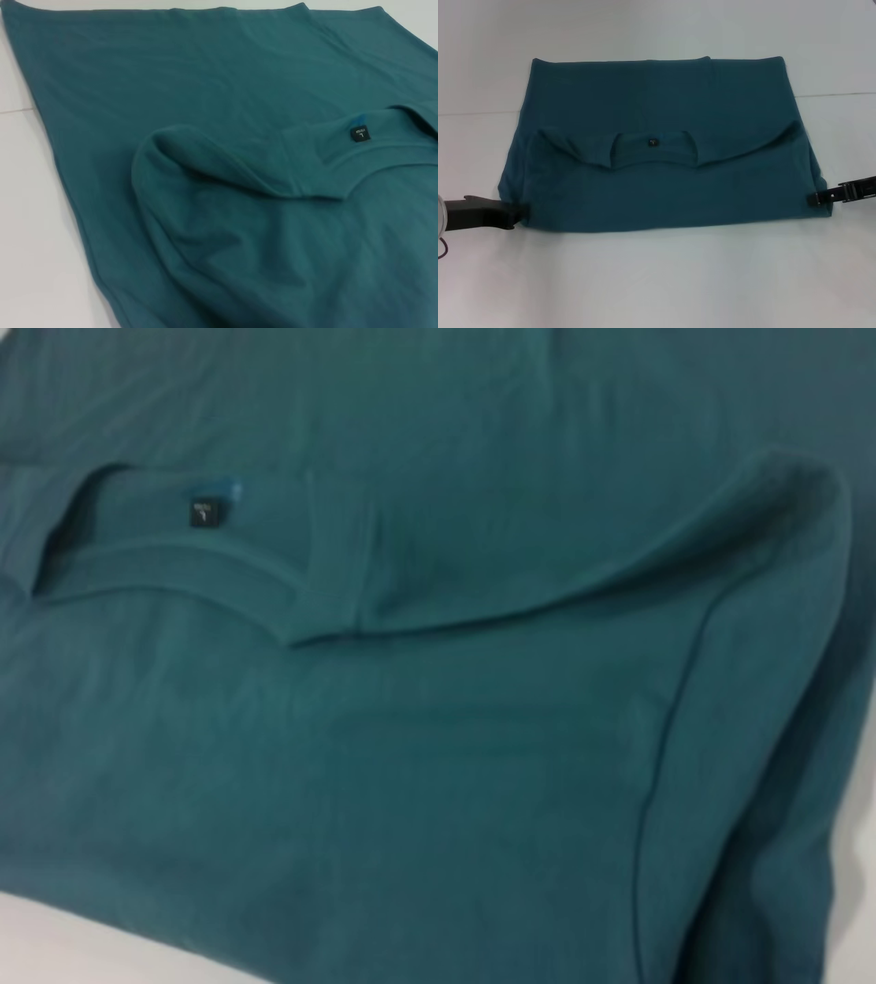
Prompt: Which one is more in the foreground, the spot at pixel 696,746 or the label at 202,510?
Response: the spot at pixel 696,746

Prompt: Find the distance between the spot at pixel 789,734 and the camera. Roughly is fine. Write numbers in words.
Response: twenty-five centimetres

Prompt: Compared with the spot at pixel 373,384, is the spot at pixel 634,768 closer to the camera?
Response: yes

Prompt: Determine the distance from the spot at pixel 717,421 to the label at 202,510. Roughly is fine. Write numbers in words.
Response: twenty-three centimetres

